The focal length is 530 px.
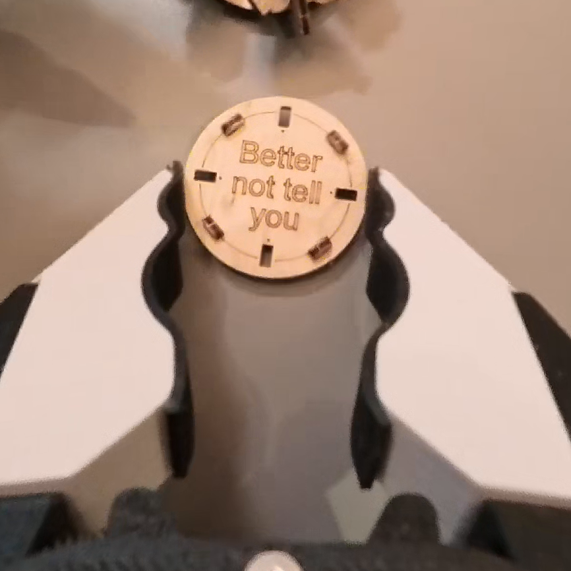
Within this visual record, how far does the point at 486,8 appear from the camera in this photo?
16.0cm

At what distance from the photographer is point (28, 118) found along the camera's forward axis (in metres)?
0.155

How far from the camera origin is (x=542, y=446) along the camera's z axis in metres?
0.070

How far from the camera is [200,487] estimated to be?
0.507 feet

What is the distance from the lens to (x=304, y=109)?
0.491 feet

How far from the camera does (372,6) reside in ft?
0.523
